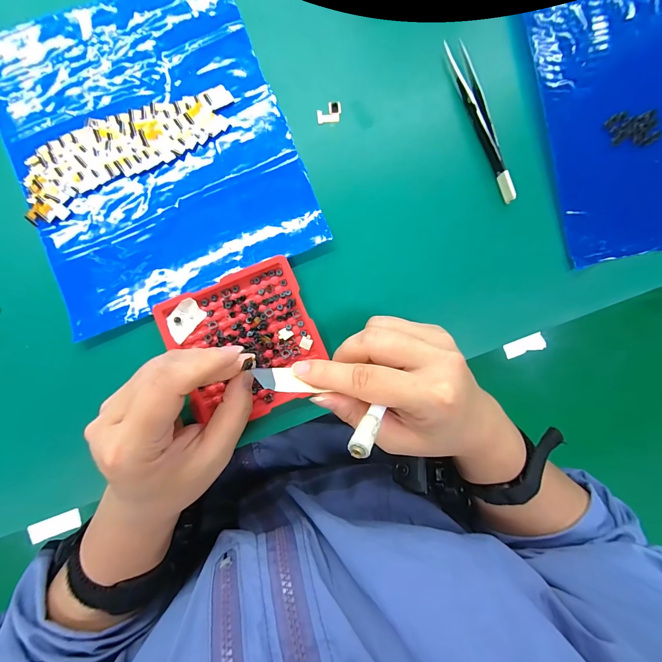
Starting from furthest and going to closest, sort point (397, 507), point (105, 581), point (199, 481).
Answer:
point (397, 507)
point (105, 581)
point (199, 481)

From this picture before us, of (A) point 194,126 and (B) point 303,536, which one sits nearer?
(B) point 303,536

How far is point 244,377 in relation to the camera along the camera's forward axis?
179 millimetres

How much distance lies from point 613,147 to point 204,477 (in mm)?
372

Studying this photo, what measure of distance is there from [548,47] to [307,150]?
201 mm

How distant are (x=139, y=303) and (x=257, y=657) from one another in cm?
23.0

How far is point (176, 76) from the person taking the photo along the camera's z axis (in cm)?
22.8

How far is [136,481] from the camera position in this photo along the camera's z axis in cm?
14.5

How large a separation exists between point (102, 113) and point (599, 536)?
0.481m

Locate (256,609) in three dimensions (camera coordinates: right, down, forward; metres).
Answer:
(-0.041, 0.154, 0.171)

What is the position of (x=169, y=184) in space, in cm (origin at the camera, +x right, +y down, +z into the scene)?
(-12.0, -10.9, 23.1)

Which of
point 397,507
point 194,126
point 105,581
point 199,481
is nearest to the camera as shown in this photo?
point 199,481

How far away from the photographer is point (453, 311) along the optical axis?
238mm

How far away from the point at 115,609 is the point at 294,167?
1.080 ft

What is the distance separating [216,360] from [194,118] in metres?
0.190

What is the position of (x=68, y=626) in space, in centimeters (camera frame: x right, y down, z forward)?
(-16.7, 18.8, 19.8)

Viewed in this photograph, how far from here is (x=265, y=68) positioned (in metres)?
0.231

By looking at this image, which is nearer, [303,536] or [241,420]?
[241,420]

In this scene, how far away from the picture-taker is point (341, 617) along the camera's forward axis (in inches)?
6.54

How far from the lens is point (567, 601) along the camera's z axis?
6.99 inches

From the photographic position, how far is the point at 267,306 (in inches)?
8.87

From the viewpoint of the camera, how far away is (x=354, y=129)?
0.767 ft

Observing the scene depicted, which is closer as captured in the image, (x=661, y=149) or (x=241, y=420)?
(x=241, y=420)
